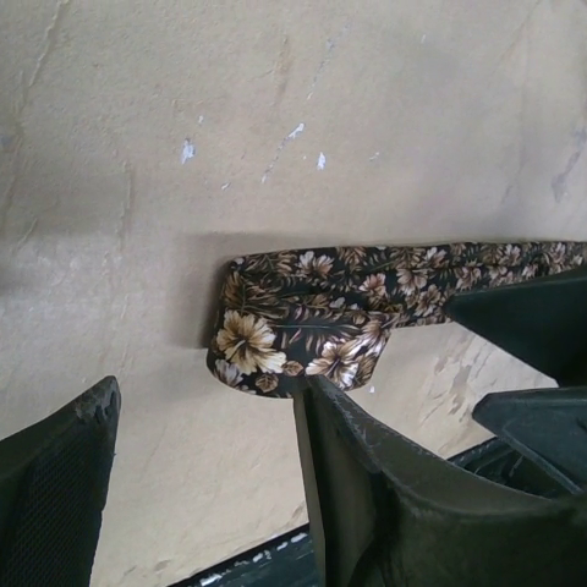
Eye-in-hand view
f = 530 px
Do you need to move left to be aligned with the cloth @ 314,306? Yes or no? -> no
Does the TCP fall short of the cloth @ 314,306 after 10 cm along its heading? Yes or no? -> no
